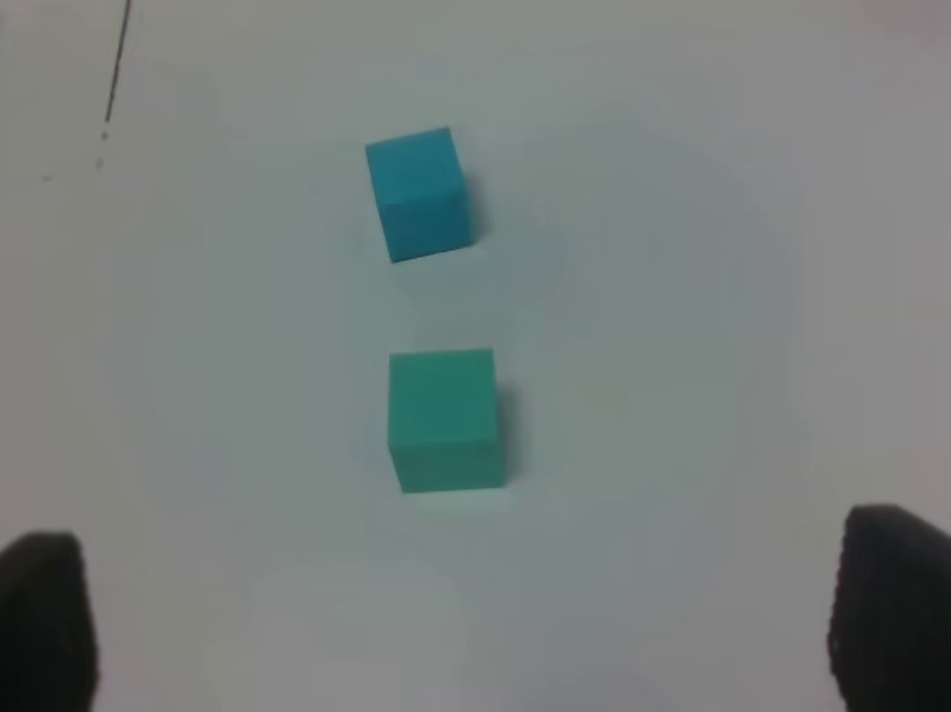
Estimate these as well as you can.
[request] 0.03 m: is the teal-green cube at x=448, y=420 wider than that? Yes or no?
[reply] Yes.
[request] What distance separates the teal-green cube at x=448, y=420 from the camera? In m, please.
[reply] The range from the camera to the teal-green cube at x=448, y=420 is 0.372 m.
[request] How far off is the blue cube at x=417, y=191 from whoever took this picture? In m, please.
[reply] The camera sees the blue cube at x=417, y=191 at a depth of 0.441 m.
